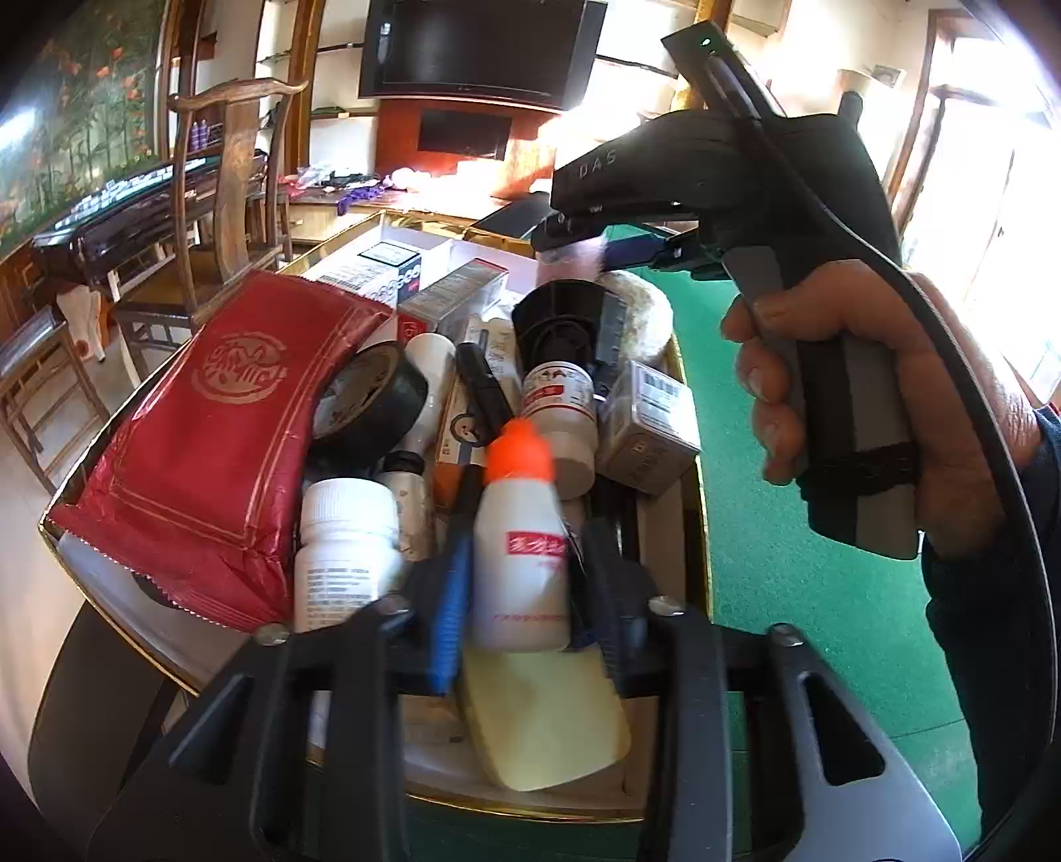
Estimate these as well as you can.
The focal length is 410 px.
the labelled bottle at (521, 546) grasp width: 2.4 centimeters
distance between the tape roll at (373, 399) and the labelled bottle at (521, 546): 7.3 centimeters
